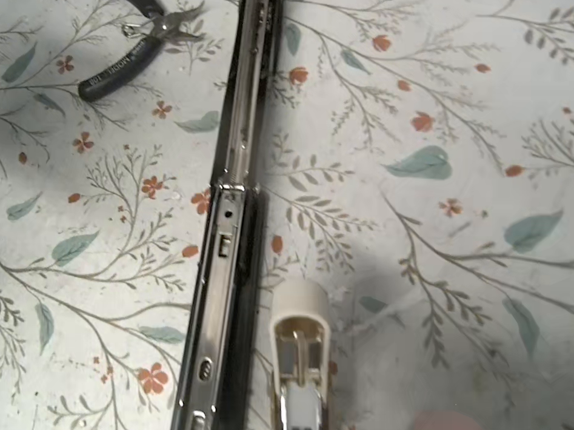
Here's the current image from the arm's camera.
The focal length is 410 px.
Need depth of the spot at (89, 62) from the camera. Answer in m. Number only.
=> 0.273
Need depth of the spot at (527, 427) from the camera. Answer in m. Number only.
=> 0.193
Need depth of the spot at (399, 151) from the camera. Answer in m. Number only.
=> 0.240
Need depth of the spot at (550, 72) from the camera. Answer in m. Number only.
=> 0.252
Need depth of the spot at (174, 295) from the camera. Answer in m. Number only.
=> 0.218
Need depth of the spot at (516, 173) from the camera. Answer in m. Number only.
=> 0.233
